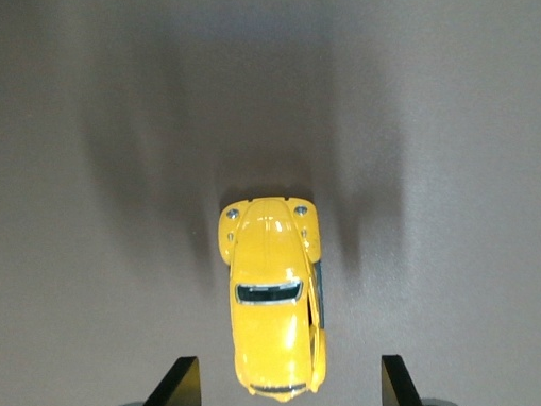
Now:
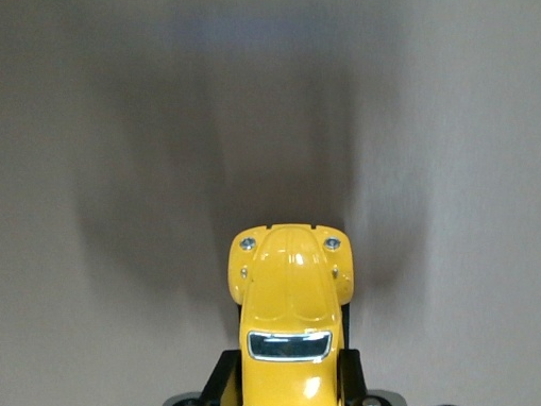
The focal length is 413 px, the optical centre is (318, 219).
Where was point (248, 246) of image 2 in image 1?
moved
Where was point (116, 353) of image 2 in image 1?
out of view
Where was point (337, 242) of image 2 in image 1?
moved
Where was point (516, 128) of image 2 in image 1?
[463, 395]
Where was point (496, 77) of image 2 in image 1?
[448, 366]
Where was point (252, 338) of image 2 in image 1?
moved
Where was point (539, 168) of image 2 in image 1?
out of view
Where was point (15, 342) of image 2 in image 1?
out of view
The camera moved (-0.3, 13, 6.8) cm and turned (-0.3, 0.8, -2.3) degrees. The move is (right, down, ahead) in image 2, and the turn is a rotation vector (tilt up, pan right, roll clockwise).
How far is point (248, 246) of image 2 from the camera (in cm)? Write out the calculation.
Match in image 1: it moved, so can't triangulate
Depth ~ 14.6 cm
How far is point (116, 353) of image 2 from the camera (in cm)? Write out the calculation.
Match in image 1: out of view, so can't triangulate
Depth ~ 17.4 cm
